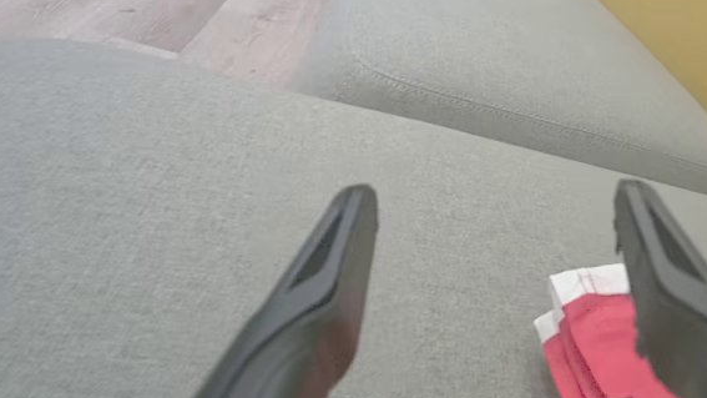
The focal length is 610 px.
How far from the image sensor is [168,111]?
1.318 feet

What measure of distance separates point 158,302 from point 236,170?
105 millimetres

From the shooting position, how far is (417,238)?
0.33m

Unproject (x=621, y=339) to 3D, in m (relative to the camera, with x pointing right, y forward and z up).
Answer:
(0.107, 0.235, -0.058)

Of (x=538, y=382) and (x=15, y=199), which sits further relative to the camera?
(x=15, y=199)

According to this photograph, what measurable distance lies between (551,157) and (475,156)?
7.9cm

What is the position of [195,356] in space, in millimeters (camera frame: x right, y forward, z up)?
(-57, 252, -58)

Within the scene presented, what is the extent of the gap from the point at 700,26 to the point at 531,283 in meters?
0.86

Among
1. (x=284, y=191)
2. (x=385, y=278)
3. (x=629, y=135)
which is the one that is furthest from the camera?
(x=629, y=135)

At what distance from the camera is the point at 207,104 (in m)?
0.42

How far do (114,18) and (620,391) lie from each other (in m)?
1.37

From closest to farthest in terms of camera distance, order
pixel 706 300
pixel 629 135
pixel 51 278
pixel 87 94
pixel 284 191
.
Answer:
pixel 706 300 → pixel 51 278 → pixel 284 191 → pixel 87 94 → pixel 629 135

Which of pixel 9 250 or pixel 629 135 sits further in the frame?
pixel 629 135

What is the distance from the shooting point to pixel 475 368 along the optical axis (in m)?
0.27

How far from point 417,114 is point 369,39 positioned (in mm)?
115

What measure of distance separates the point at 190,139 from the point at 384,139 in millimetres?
128

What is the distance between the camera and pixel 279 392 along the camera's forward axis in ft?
0.23

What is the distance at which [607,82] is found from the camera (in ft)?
2.34

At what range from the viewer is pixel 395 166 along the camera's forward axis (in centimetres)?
39.9

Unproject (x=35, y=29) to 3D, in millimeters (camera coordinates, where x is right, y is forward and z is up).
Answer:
(-581, 1248, 319)

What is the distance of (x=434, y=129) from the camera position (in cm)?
48.6

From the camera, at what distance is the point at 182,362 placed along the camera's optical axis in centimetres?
24.8
